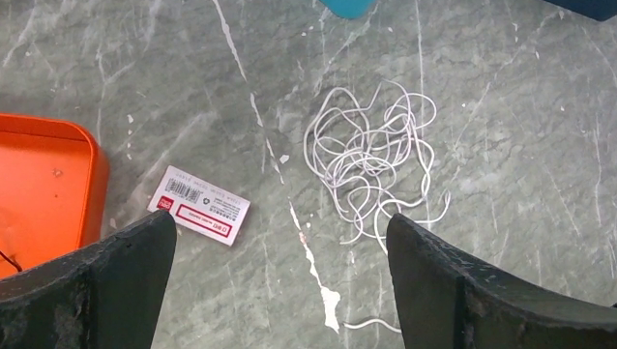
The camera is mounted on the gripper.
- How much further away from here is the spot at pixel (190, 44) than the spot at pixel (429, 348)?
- Approximately 25.1 centimetres.
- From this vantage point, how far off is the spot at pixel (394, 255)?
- Approximately 13.7 centimetres.
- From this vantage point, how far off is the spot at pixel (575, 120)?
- Approximately 47.9 centimetres.
